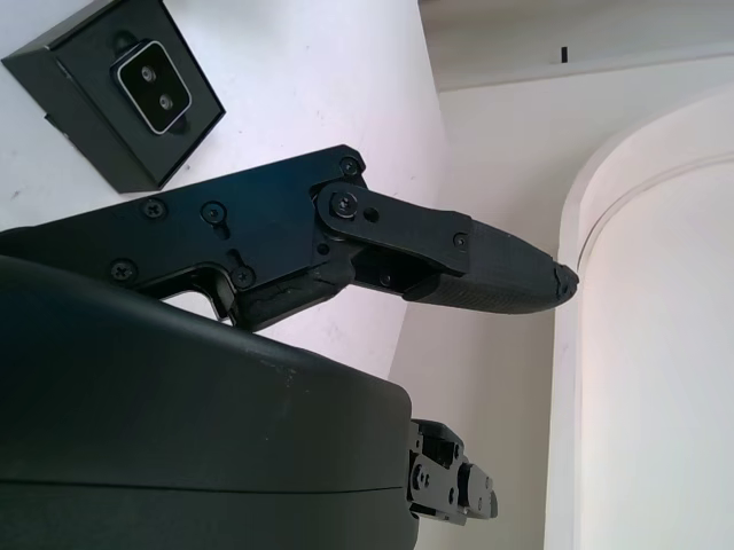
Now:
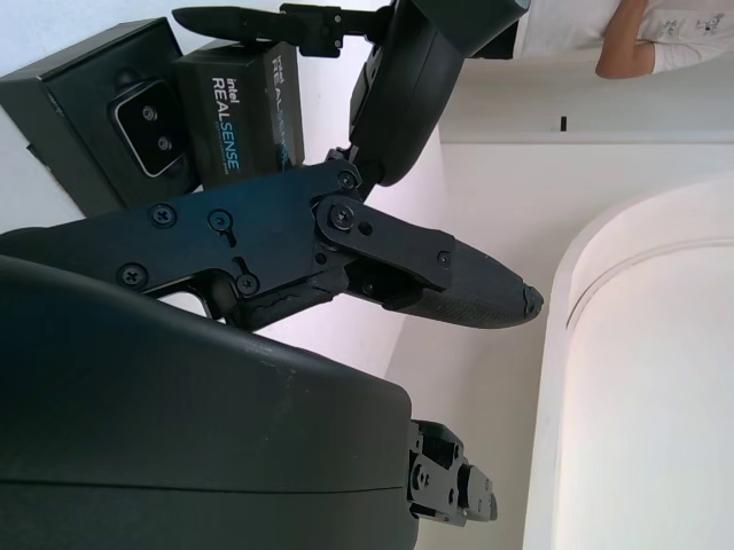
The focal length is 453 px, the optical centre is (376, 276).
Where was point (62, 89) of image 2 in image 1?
[69, 57]
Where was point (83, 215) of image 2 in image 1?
[102, 178]
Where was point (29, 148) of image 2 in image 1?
[46, 117]
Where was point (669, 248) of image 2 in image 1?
[677, 169]
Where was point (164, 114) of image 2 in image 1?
[162, 73]
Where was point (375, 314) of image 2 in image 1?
hidden
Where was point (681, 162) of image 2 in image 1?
[688, 80]
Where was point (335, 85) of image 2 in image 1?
[322, 36]
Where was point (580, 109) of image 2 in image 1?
[581, 37]
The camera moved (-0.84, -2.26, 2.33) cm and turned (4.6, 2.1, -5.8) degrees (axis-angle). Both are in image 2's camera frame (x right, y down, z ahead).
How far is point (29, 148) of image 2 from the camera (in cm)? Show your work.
Same point in image 1: (46, 117)
Lens distortion: small
Without the rotation = (46, 117) rotated by (-4.6, -2.1, 5.8) degrees = (46, 120)
Parallax in y = 120 - 148 = -28 px
Pixels from centre = 120 - 276 = -156 px
Depth = (focal length * move down - pixels from centre * move ahead) / parallax = (453 * (-2.26) - (-156) * 2.33) / (-28) = (-1023.78 - (-363.48)) / (-28) = -660.3 / (-28) = 23.6 cm
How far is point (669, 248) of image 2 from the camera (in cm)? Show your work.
Same point in image 1: (677, 169)
Lens distortion: small
Without the rotation = (677, 169) rotated by (-4.6, -2.1, 5.8) degrees = (657, 238)
Parallax in x = 657 - 669 = -12 px
Pixels from centre = 657 - 376 = 281 px
Depth = (focal length * move right - pixels from centre * move ahead) / parallax = (453 * (-0.84) - 281 * 2.33) / (-12) = (-380.52 - 654.73) / (-12) = -1035.25 / (-12) = 86.3 cm
